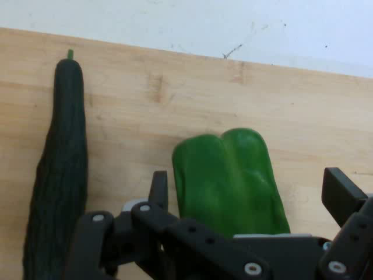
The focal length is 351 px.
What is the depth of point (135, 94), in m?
0.27
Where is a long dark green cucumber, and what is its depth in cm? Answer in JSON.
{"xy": [58, 174], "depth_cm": 23.1}
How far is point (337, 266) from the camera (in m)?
0.09
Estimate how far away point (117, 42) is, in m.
0.29
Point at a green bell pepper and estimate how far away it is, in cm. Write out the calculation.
Pixel: (230, 181)
Edges: (177, 197), (274, 178)
Apparent size = √((274 - 177)² + (197 - 178)²) = 99 px
Actual size ≈ 5.9 cm
Distance = focal length · actual size / apparent size = 351 · 5.9 / 99 = 20.9 cm
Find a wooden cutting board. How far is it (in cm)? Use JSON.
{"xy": [175, 110], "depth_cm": 27.3}
